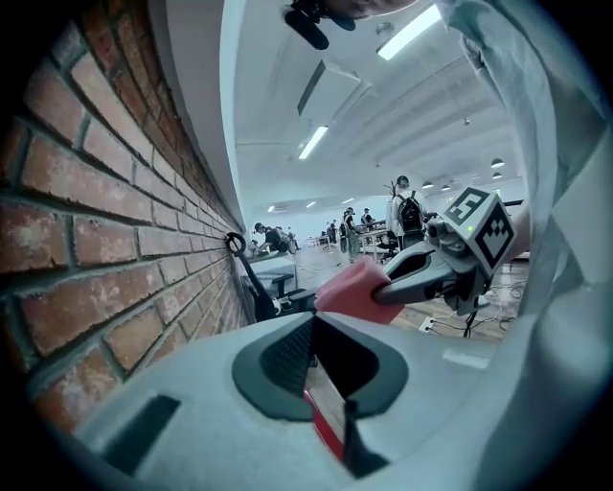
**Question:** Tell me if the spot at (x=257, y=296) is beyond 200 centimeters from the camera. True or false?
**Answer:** False.

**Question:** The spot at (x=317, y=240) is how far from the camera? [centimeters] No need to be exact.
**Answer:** 529 centimeters.

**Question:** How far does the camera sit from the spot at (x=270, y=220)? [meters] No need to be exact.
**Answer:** 4.81 meters.

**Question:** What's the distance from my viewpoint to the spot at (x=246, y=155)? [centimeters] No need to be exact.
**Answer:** 275 centimeters.

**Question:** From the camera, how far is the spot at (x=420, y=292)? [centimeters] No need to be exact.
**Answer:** 14 centimeters.

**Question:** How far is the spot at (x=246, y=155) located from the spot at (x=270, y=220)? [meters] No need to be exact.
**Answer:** 2.35 meters.

